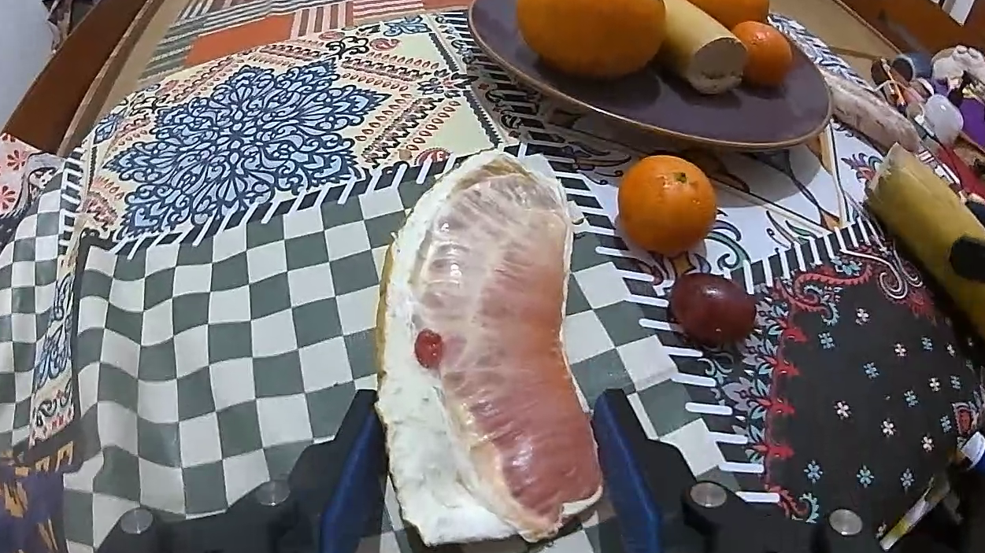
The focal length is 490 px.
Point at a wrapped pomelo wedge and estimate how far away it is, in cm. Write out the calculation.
Position in the image: (494, 346)
Edges: (377, 358), (564, 341)
Apparent span = sqrt((564 - 377)**2 + (358 - 341)**2) = 188 px
Real span ~ 4.8 cm
Distance from the camera = focal length * real span / apparent span = 490 * 4.8 / 188 = 12.5 cm
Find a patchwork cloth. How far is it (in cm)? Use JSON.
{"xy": [242, 141], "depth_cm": 19.5}
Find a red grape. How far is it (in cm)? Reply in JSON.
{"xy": [714, 308], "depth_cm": 13.1}
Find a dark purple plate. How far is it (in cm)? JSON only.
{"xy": [651, 102], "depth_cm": 19.9}
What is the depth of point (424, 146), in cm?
19.1
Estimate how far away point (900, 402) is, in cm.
12.4
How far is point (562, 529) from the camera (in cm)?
10.8
